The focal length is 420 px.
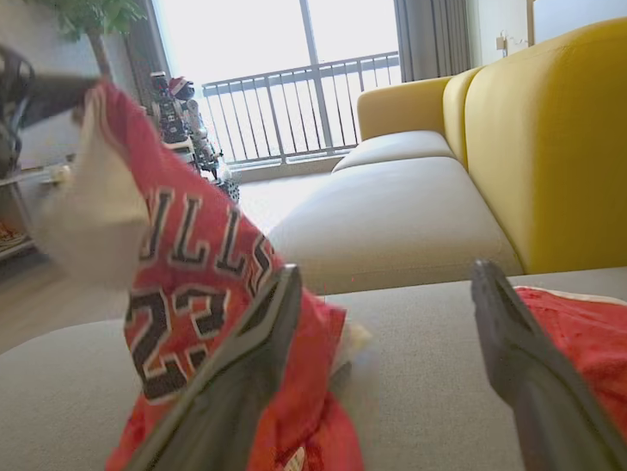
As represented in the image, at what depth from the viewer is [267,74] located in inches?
165.69

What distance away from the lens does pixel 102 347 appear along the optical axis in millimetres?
571

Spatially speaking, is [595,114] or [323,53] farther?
[323,53]

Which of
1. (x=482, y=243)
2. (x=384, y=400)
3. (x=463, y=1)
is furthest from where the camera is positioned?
(x=463, y=1)

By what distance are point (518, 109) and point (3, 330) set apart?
6.531 feet

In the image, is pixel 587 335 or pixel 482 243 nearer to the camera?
pixel 587 335

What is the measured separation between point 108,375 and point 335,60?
3993mm

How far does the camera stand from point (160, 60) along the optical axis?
4114 millimetres

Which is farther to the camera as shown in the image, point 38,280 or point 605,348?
point 38,280

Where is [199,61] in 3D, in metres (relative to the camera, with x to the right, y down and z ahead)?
(-1.076, -1.680, 4.307)

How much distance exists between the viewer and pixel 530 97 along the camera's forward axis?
63.9 cm

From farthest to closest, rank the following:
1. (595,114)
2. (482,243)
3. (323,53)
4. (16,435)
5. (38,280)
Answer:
(323,53)
(38,280)
(482,243)
(595,114)
(16,435)

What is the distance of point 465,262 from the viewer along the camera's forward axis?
715mm

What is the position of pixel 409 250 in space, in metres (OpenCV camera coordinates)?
(0.176, 0.028, 0.757)

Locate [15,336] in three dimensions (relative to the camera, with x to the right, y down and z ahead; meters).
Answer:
(-1.093, 0.374, 1.722)

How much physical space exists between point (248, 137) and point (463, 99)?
300.2cm

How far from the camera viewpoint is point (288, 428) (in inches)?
11.47

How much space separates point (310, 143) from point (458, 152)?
2.62 m

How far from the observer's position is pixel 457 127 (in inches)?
71.16

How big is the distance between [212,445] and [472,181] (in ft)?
4.59

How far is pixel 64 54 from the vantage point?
3.42 metres

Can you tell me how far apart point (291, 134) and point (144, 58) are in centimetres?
145.9

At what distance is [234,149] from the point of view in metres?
4.47
